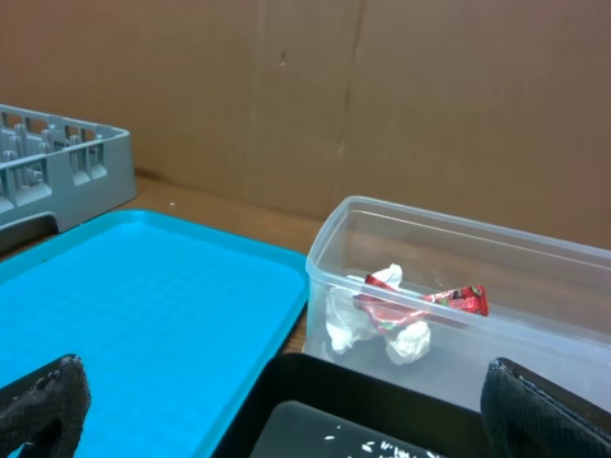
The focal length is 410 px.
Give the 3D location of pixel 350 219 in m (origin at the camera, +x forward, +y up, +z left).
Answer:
(0.458, 0.011, -0.049)

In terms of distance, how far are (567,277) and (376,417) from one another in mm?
264

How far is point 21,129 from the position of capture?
0.661m

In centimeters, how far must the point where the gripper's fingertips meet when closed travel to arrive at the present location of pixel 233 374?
26.4

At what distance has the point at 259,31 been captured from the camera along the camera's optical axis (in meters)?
0.582

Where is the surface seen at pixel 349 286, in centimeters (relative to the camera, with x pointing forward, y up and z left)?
(30.0, -4.2, -3.1)

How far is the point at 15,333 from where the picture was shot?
34.4cm

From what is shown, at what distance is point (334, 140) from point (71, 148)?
1.168 feet

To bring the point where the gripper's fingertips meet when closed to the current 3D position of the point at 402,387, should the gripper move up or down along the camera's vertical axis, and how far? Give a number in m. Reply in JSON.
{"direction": "down", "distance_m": 0.078}

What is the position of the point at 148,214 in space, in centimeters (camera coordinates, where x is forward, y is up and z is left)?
(55.8, 2.0, 21.7)

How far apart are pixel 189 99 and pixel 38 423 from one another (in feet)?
2.121

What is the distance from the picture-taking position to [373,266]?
490 mm

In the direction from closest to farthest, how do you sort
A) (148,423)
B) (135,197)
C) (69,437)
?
(69,437)
(148,423)
(135,197)

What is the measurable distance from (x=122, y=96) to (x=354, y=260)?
1.645 ft

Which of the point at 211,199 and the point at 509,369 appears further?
the point at 211,199

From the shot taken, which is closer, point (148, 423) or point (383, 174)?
point (148, 423)

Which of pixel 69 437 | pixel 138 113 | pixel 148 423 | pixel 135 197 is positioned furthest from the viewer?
pixel 138 113

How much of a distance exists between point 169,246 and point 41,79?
496 millimetres

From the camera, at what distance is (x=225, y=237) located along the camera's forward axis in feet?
1.751

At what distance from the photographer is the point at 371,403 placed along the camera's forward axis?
1.004 feet

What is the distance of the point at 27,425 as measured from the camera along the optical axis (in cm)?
7.1

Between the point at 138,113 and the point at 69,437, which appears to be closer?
the point at 69,437

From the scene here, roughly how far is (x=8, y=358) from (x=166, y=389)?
134 mm

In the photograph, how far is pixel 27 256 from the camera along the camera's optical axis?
0.435 m

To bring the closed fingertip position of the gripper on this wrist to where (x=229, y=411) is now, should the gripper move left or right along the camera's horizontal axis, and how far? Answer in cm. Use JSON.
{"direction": "left", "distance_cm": 5.1}

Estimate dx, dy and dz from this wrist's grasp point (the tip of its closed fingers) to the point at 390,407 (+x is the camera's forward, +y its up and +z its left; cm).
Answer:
(20.7, -9.5, -6.6)

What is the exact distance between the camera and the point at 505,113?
1.743ft
